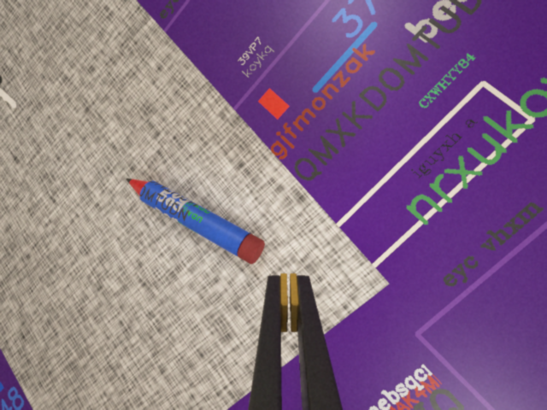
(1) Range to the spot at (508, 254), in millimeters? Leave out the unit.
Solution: 149
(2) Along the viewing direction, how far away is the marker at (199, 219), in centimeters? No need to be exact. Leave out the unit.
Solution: 18
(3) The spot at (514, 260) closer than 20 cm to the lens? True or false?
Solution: true
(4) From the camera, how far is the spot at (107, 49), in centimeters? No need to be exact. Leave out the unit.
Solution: 22
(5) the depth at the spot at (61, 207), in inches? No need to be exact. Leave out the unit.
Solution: 9
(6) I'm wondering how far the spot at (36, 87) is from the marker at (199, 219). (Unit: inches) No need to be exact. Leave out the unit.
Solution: 7
